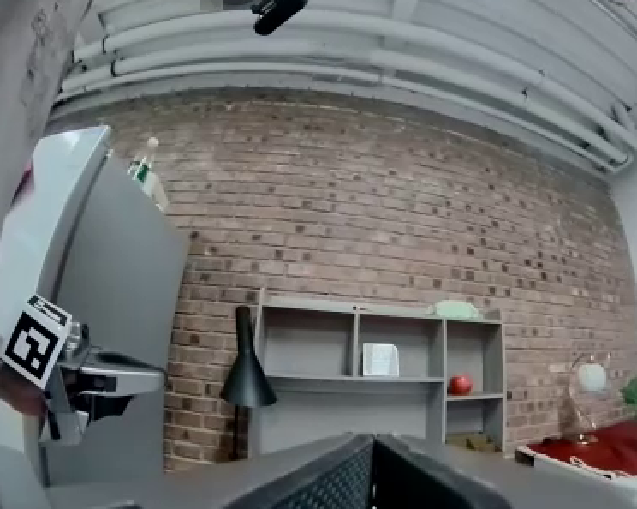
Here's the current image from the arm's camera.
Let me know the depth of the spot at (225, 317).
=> 96.2 cm
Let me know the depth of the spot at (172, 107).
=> 145.4 cm
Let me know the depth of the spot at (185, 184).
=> 121.2 cm
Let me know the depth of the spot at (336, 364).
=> 87.1 cm
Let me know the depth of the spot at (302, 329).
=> 92.2 cm
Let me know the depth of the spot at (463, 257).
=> 103.9 cm
